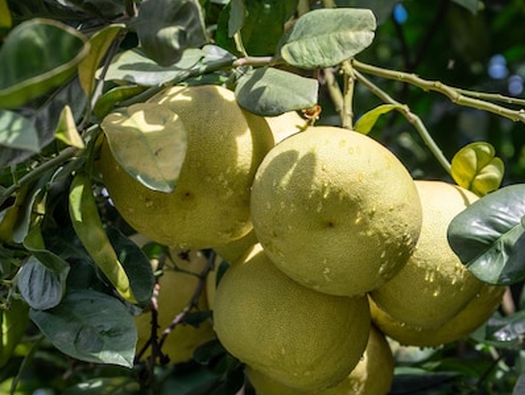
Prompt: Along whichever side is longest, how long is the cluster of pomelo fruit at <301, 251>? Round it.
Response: 0.3 meters.

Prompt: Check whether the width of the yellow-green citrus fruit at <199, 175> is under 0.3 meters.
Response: Yep.

